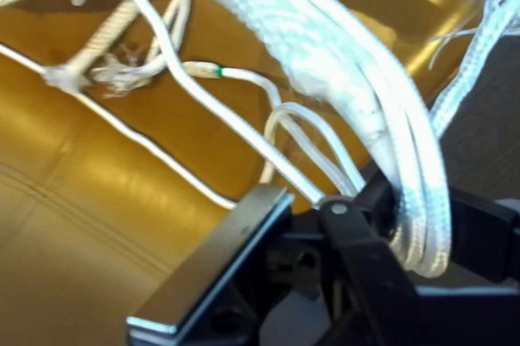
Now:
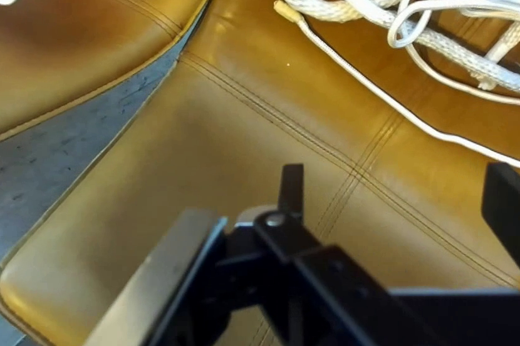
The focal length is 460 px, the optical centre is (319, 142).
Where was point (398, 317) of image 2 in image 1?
on the gripper
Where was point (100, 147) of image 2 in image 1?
out of view
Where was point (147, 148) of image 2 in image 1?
out of view
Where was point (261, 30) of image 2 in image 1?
out of view
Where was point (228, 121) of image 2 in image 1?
out of view
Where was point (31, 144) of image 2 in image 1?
out of view
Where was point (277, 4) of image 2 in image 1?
out of view
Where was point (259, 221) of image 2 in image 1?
on the gripper
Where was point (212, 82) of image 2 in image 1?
out of view
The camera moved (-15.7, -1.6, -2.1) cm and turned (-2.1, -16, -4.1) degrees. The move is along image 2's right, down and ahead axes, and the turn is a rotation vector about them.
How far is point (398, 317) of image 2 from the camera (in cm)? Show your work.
Match in image 1: it moves with the camera, so can't triangulate
Depth ≈ 7.9 cm
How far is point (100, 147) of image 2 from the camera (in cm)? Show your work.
Match in image 1: out of view, so can't triangulate
Depth ≈ 61.8 cm
